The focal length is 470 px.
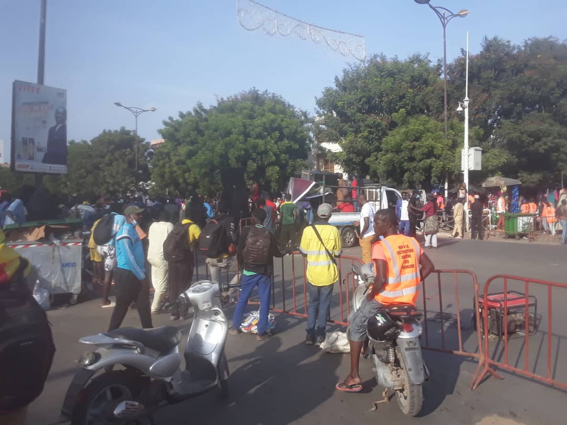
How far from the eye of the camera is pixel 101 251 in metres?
8.39

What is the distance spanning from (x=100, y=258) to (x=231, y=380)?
16.7ft

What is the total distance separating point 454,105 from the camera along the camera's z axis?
1089 inches

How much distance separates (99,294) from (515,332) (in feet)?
23.7

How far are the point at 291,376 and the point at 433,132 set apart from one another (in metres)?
21.9

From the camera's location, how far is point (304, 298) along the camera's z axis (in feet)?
24.7

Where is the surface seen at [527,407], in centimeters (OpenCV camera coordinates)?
(219, 176, 425)

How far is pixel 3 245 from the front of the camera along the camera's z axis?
9.59ft

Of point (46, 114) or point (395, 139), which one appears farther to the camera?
point (395, 139)

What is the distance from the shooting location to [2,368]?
2.51m

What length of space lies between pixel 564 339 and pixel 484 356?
1998 mm

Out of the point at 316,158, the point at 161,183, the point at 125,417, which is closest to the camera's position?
the point at 125,417

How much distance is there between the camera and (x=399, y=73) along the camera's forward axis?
92.4 ft

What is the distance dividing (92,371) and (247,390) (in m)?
1.85

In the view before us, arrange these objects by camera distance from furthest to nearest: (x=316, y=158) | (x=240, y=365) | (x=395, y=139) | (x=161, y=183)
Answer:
(x=316, y=158), (x=161, y=183), (x=395, y=139), (x=240, y=365)

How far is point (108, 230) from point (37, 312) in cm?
394

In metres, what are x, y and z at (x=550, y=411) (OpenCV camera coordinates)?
(2.36, 1.76, 4.18)

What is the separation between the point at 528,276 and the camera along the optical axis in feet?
33.8

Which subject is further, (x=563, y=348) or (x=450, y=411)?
(x=563, y=348)

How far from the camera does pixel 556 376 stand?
195 inches

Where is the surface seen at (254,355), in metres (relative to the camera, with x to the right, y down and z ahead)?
(-0.35, 1.73, 5.72)

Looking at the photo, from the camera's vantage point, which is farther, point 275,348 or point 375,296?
point 275,348

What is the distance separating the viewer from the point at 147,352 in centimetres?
369
